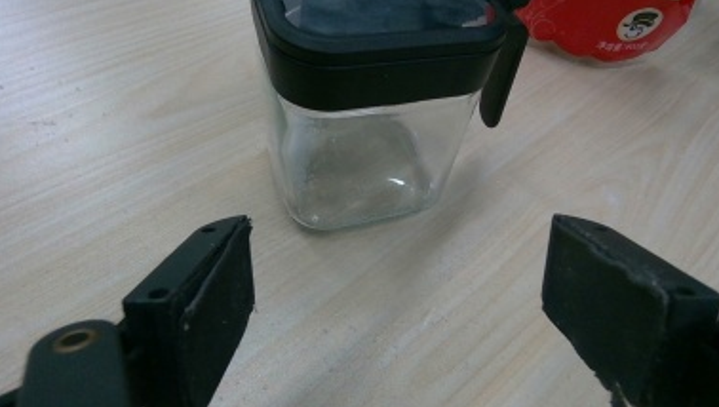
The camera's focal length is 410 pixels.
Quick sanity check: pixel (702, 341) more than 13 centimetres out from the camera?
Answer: No.
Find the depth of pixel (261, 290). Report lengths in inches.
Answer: Pixel (261, 290) sits about 6.2 inches away.
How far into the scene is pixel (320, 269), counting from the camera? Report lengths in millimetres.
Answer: 164 millimetres, roughly.
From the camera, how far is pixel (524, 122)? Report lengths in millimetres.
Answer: About 231 millimetres.
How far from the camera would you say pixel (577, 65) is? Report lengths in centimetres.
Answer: 27.5 centimetres, roughly.
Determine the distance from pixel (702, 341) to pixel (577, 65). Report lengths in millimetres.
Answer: 258 millimetres or so.
